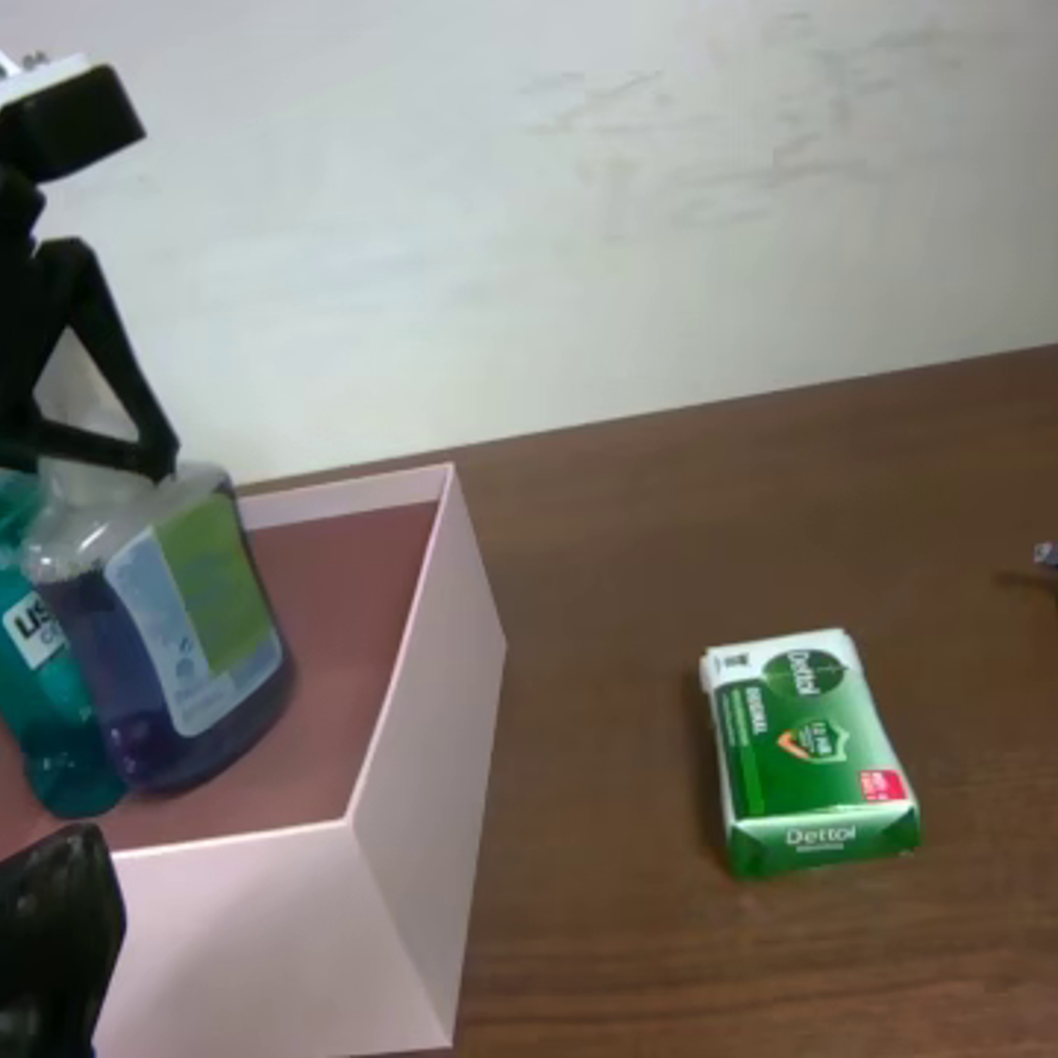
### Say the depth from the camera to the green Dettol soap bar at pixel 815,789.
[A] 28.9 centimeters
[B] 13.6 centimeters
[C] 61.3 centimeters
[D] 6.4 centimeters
A

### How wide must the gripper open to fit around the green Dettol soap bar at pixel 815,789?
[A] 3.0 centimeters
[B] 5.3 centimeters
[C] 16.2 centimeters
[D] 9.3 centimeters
B

